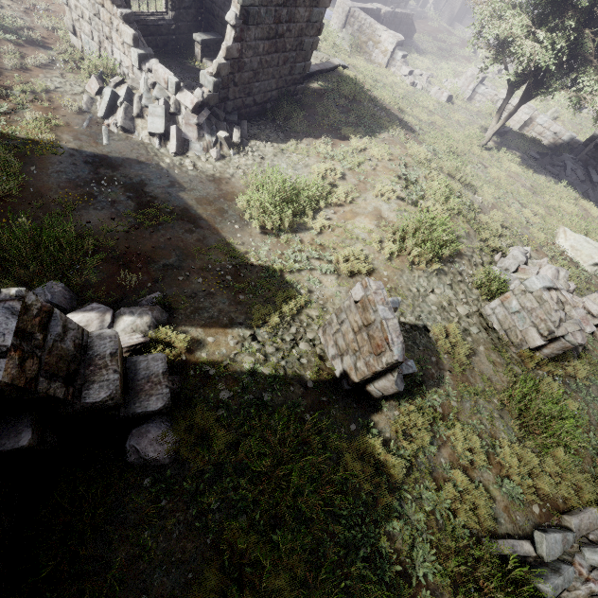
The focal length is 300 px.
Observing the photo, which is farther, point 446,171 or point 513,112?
point 513,112

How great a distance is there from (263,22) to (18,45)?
7982mm

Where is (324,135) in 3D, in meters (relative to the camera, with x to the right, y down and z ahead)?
(0.96, -6.30, 11.68)

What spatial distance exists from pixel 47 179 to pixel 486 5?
1997 centimetres

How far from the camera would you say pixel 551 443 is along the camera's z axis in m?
5.77

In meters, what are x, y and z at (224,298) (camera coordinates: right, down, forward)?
(-1.54, -0.01, 6.26)

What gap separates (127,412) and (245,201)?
6.05 meters

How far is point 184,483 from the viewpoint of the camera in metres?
3.85

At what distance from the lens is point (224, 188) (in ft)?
28.0

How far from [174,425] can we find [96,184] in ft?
20.2

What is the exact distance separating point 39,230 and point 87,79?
7375 mm

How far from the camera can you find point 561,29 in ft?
40.6

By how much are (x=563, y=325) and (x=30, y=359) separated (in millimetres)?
8785

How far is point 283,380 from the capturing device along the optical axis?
17.0 feet

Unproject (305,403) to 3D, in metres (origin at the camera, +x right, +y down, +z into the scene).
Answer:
(0.10, 1.73, 5.01)

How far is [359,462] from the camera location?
4465 millimetres

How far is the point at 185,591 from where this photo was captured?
3253 mm

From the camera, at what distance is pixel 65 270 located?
18.4 ft

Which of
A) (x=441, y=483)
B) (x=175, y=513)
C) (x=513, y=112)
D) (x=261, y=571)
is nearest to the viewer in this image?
(x=261, y=571)

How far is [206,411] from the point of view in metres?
4.36

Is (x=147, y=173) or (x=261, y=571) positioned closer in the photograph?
(x=261, y=571)

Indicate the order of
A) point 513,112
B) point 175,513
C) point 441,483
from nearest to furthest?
point 175,513
point 441,483
point 513,112

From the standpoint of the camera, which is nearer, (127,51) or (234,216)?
(234,216)
